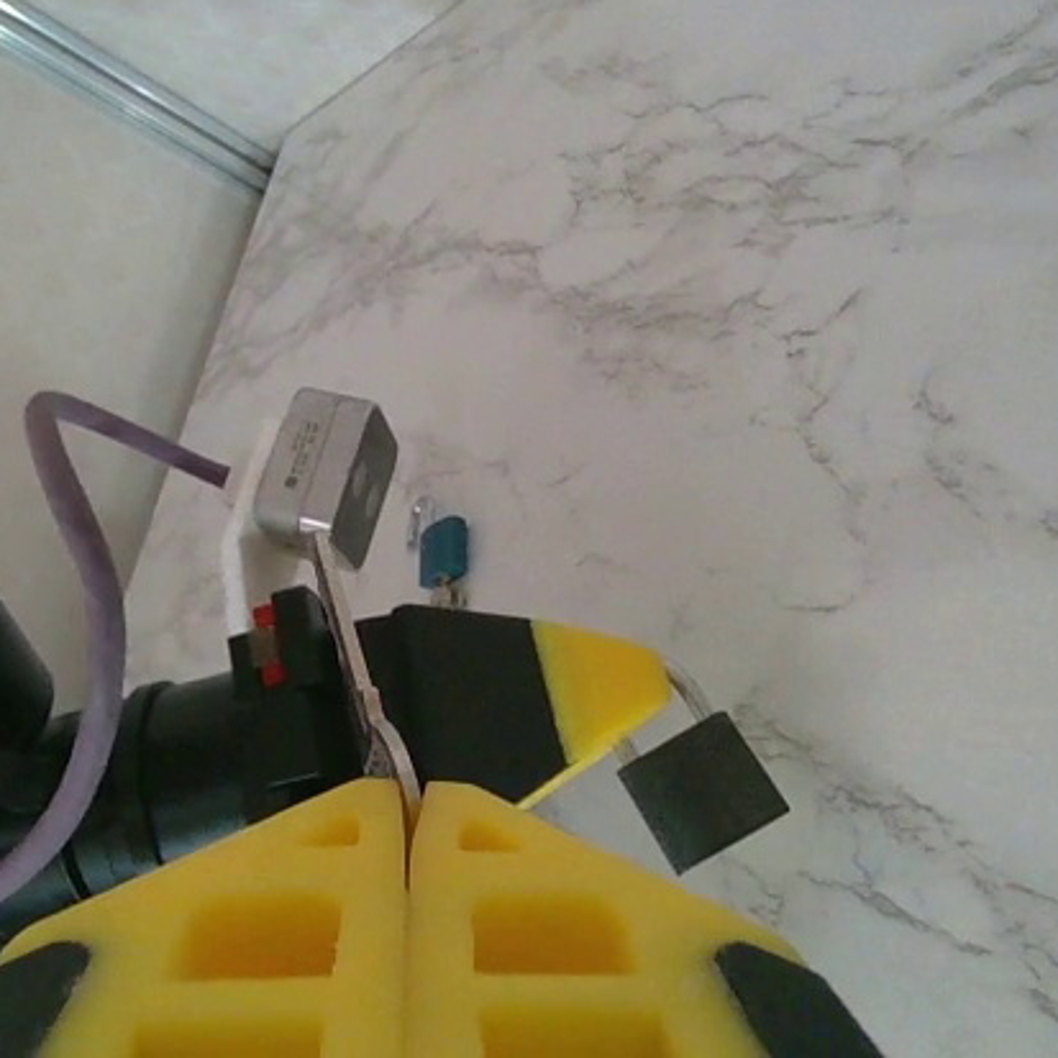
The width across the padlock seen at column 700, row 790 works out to 0.031 m.
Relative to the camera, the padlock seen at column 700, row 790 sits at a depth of 0.245 m.
